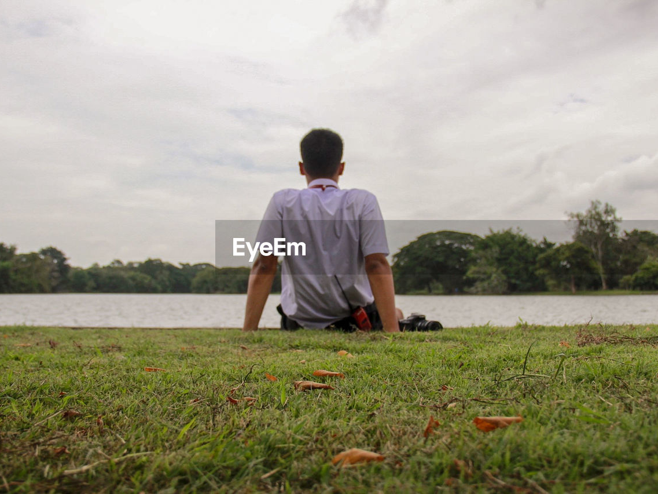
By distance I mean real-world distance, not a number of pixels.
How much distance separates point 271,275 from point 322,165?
42.5 inches

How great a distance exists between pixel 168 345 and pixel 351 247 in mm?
1685

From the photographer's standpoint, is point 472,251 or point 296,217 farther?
point 472,251

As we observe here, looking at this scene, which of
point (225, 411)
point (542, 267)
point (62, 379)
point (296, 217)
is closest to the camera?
point (225, 411)

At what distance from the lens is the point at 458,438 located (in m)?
1.16

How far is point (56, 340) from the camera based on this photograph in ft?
11.8

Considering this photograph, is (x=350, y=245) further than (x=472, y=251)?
No

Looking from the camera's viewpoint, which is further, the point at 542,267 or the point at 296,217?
the point at 542,267

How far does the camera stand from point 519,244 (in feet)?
137

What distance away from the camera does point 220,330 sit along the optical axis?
14.4 ft

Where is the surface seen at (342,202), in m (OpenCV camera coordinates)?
(0.12, -0.38, 3.93)

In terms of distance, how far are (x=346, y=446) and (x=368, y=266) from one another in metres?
2.66

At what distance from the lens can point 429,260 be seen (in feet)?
132

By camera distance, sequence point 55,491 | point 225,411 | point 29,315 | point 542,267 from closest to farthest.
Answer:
point 55,491 → point 225,411 → point 29,315 → point 542,267

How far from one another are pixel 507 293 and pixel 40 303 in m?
31.2

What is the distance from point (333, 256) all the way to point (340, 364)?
1.89m

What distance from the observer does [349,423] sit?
4.24 ft

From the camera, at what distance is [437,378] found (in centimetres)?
178

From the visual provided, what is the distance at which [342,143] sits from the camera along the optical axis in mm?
4094

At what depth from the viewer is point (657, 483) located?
89 centimetres

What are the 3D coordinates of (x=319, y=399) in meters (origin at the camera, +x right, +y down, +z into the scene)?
(-0.03, 0.52, 1.56)

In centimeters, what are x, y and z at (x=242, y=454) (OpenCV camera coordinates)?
(-21, 50, 111)

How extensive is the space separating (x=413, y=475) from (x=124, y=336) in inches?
134
